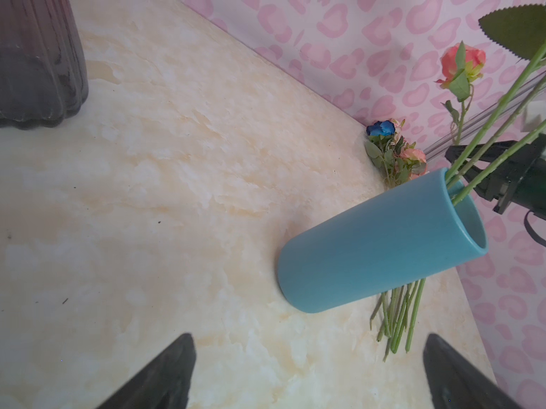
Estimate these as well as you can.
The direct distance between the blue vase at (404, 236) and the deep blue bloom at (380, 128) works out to 51.0 centimetres.
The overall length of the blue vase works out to 22.2 centimetres.
